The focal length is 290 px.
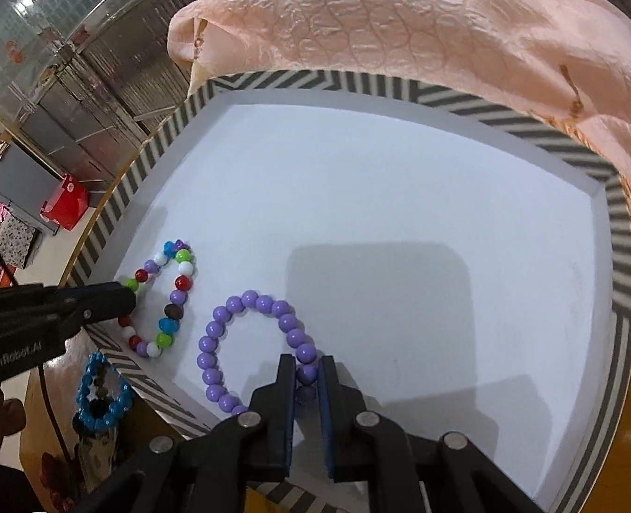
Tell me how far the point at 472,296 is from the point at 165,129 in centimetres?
24.9

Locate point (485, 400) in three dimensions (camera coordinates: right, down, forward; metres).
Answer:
(0.079, 0.062, 0.101)

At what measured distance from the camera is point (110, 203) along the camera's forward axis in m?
0.18

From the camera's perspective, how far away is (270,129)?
20.8 cm

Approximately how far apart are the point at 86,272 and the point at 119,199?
0.06 metres

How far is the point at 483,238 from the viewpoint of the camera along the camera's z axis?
0.14 m

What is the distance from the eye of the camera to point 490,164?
0.501 ft

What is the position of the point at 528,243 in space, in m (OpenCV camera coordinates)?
(0.119, -0.011, 0.127)

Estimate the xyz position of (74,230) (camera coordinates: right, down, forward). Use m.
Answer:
(-1.989, -0.292, 1.750)

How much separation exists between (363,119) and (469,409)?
191mm

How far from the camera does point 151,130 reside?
3.210 feet

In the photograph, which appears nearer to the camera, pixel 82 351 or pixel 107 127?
pixel 82 351

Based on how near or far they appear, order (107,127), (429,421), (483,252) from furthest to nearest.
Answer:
1. (107,127)
2. (483,252)
3. (429,421)

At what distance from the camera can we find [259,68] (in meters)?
0.24

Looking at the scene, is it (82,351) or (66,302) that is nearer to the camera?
(66,302)

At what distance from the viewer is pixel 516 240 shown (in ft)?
0.42

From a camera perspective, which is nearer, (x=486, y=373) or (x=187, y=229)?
(x=486, y=373)

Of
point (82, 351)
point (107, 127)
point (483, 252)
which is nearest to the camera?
point (483, 252)

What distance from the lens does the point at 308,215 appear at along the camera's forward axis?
16.4cm

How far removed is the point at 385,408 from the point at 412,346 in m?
0.03

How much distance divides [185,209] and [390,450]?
0.644 ft

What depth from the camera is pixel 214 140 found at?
0.22 m

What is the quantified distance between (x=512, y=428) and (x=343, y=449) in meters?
0.09
